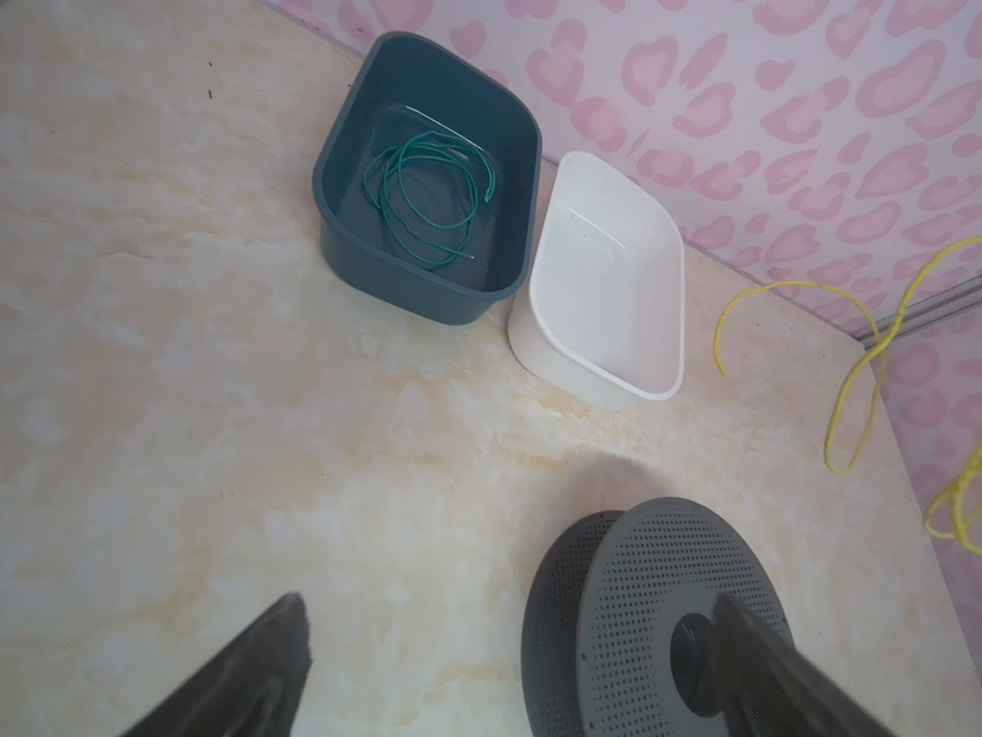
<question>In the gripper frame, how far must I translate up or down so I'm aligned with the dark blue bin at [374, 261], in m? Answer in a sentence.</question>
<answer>The up/down offset of the dark blue bin at [374, 261] from the tool axis, in gripper coordinates, is 0.024 m up.</answer>
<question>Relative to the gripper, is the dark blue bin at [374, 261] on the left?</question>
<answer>Yes</answer>
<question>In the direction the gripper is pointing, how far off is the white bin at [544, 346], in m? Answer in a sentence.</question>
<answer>Only counting the approach direction, the white bin at [544, 346] is forward of the fingertip plane by 0.248 m.</answer>
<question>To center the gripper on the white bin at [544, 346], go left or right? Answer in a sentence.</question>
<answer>With respect to the fingers, the white bin at [544, 346] is located on the right.</answer>
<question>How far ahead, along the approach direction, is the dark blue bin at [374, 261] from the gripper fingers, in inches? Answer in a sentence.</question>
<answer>The along-axis distance from the fingertips to the dark blue bin at [374, 261] works out to 9.1 in.</answer>
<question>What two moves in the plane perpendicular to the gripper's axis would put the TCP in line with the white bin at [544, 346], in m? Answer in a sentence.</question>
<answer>To center the white bin at [544, 346] on the tool axis, the gripper moves 0.035 m right and 0.042 m down.</answer>
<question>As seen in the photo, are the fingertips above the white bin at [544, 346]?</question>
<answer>No.</answer>
